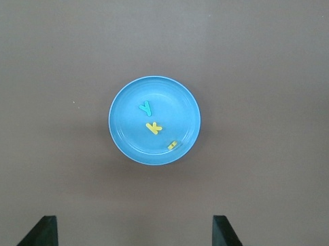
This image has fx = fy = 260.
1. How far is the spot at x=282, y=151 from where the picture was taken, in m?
0.619 m.
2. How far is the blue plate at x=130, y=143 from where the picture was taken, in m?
0.590 m.
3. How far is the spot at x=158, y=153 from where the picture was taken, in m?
0.597 m.
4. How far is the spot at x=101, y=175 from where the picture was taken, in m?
0.613 m.
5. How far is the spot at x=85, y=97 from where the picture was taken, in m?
0.573 m.
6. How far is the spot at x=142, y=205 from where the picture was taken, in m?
0.632 m.
